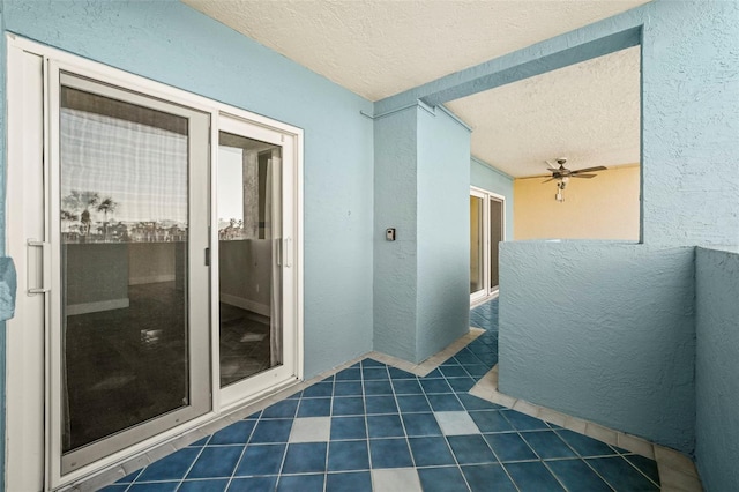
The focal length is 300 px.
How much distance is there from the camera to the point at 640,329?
1788 millimetres

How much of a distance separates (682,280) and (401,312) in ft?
6.45

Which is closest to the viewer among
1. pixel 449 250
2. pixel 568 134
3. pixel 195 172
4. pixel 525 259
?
pixel 195 172

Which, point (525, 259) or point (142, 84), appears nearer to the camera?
point (142, 84)

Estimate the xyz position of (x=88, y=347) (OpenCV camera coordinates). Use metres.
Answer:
(-1.46, 0.52, 1.54)

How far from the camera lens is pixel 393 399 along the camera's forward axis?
224 cm

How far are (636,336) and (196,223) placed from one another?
2804 millimetres

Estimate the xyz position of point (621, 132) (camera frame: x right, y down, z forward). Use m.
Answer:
(3.34, -1.51, 3.93)

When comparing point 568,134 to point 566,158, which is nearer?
point 568,134

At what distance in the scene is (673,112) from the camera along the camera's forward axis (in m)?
1.70

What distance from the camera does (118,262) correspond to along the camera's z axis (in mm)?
1612

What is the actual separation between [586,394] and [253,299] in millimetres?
2416

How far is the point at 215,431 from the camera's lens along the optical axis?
1861mm

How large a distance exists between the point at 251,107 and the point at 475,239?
463 centimetres

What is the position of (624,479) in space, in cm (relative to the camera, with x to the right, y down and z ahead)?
(129, 119, 150)

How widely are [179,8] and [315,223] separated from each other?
63.0 inches

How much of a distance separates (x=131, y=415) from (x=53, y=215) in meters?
1.15

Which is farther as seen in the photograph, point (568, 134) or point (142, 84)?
point (568, 134)

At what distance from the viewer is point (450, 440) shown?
5.87 feet

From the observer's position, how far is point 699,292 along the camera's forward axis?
1585 mm

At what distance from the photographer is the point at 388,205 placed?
9.79 ft

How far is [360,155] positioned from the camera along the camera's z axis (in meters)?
2.95

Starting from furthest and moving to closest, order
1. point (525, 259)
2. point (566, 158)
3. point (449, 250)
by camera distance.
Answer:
point (566, 158) → point (449, 250) → point (525, 259)
